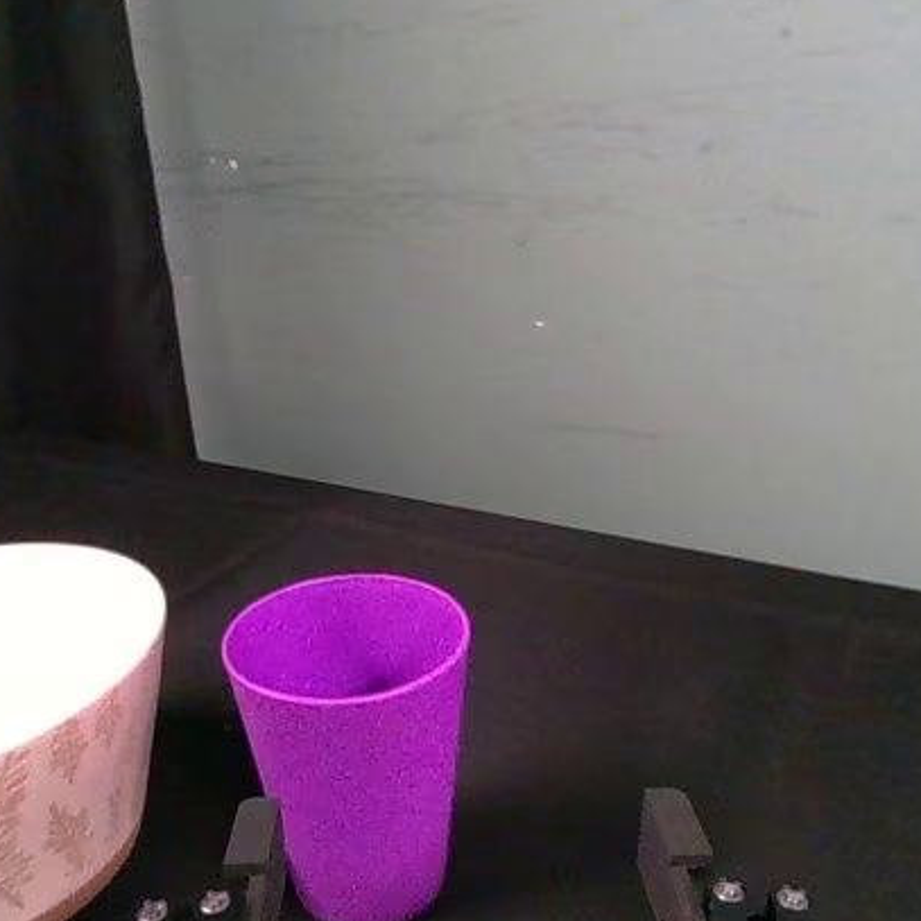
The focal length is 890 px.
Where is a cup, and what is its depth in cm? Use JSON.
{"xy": [345, 664], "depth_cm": 26.3}
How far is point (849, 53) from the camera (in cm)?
58.3
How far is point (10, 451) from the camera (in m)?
0.648
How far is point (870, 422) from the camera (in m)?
0.658
